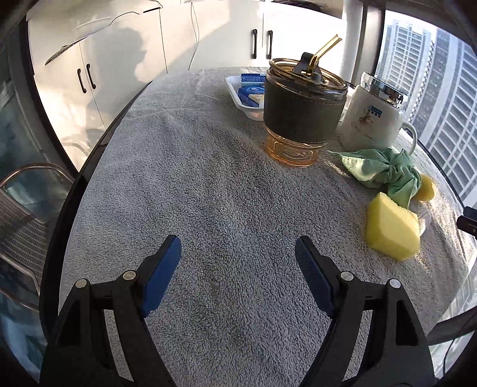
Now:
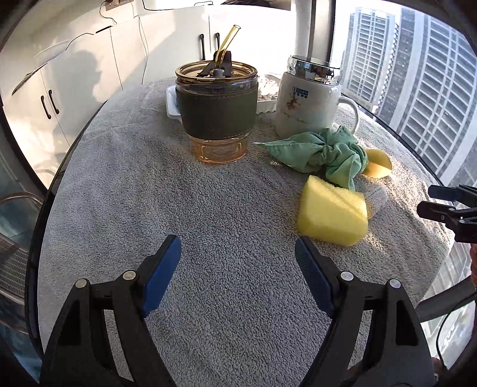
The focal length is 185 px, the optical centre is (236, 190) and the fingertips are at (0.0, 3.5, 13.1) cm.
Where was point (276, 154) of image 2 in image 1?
[349, 166]
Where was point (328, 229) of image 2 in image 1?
[393, 244]
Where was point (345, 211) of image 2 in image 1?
[406, 230]
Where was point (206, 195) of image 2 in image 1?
[285, 197]
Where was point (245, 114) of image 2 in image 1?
[332, 123]
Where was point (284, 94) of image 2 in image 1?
[358, 109]
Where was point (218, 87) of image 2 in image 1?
[316, 91]
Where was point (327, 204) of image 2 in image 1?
[394, 221]
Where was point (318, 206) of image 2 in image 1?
[388, 222]
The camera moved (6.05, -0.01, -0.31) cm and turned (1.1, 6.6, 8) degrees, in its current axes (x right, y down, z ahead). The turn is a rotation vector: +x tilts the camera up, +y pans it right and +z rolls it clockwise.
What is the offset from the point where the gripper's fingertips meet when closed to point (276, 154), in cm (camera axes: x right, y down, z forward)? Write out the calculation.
Same point in image 1: (349, 166)
Lens distortion: too large to triangulate
Depth: about 20.7 cm
Right of the camera: about 4.6 cm
Down from the camera: about -4.2 cm
From the fingertips = (right, down, depth) - fingertips = (4.6, -4.2, 20.7) - (0.0, 3.5, 13.1) = (4.6, -7.7, 7.6) cm
Would closing now pinch that exact spot? no
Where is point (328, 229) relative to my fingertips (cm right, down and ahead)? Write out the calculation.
Same point in image 1: (393, 244)
Lens distortion: too large to triangulate
Depth: about 13.9 cm
Right of the camera: about 7.7 cm
Down from the camera: about 3.3 cm
From the fingertips = (right, down, depth) - fingertips = (7.7, 3.3, 13.9) - (0.0, 3.5, 13.1) = (7.7, -0.2, 0.8) cm
Would closing now pinch that exact spot? no
